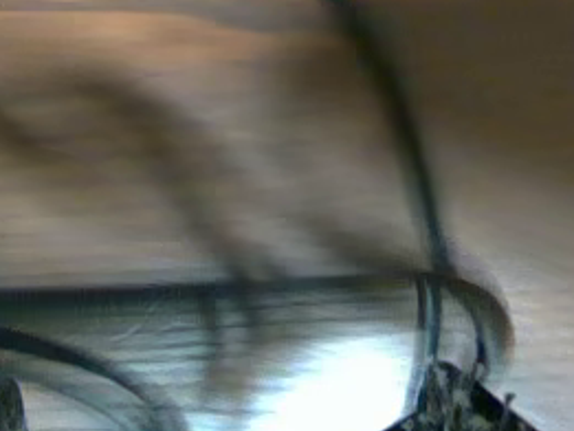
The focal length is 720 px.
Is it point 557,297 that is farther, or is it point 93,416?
point 93,416

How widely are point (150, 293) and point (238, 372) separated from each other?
0.028 meters

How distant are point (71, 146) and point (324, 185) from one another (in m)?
0.063

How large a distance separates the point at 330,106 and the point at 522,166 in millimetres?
42

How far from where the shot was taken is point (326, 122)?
0.160 metres

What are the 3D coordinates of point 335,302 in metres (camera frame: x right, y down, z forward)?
(0.010, 0.019, 0.164)

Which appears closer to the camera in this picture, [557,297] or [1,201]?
[557,297]

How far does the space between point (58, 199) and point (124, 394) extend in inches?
2.03

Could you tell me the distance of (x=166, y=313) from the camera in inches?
6.76

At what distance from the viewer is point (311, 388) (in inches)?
6.58

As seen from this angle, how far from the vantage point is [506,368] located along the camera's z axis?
0.159 meters

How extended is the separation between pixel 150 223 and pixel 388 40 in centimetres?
6.9

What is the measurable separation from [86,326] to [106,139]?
0.047 metres

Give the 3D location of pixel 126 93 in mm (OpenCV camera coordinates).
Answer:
(-39, -29, 168)

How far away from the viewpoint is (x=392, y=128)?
0.518ft

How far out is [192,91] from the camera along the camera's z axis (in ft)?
0.542

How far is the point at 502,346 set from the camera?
158 millimetres

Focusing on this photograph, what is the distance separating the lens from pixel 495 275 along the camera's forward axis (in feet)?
0.516

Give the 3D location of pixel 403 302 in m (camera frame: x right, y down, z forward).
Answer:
(0.025, 0.019, 0.161)

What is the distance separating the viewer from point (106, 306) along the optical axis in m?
0.174

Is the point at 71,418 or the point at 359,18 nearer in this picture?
the point at 359,18
